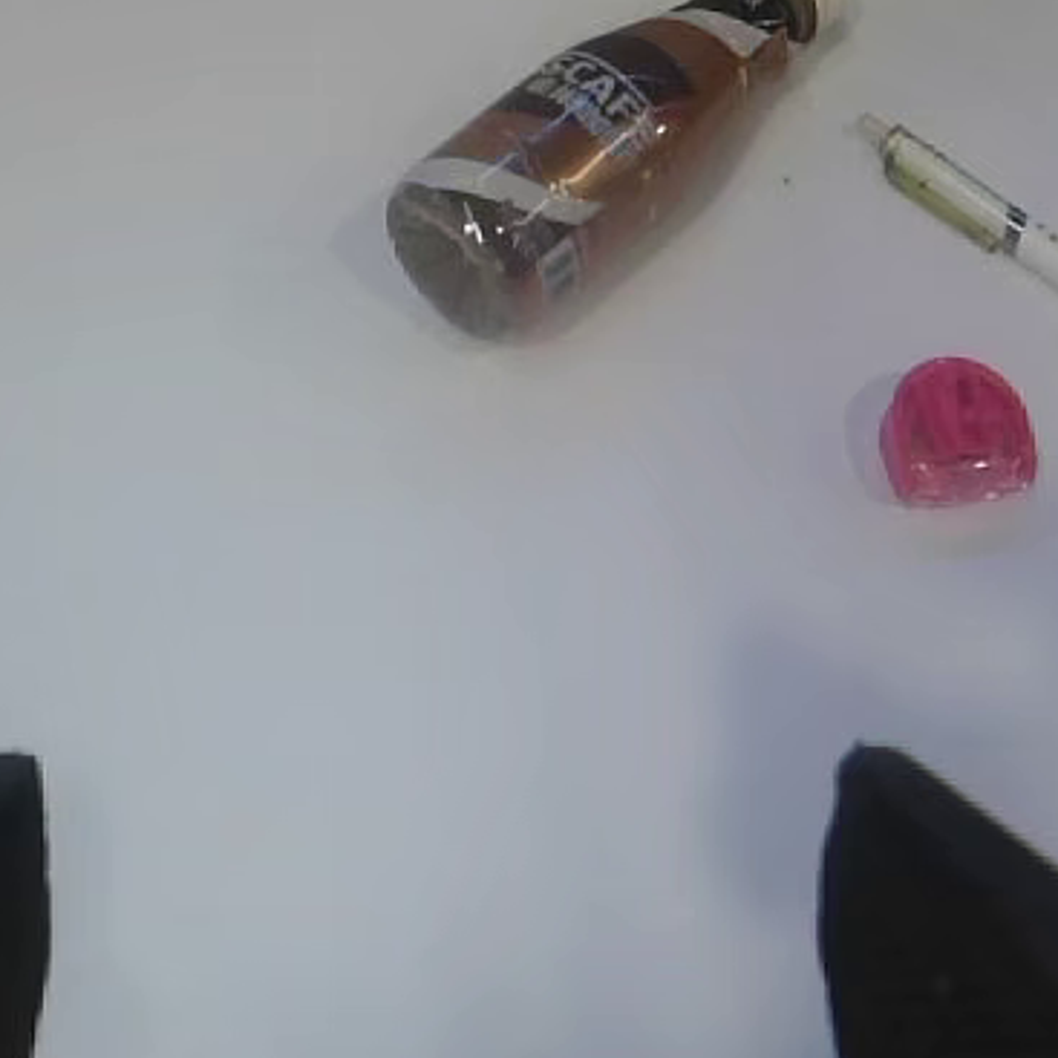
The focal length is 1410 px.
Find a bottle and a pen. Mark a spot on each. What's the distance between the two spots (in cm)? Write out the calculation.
Bottle: at (508, 223), depth ≈ 39.3 cm
Pen: at (918, 171), depth ≈ 44.4 cm
Difference in the image plane ≈ 13.3 cm
Depth difference = 44.4 - 39.3 = 5.1 cm
Distance = √(difference in the image plane² + depth difference²) = √(13.3² + 5.1²) = 14.2 cm
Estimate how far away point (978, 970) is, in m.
0.09
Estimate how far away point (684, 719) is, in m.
0.39
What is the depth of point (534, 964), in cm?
36.2
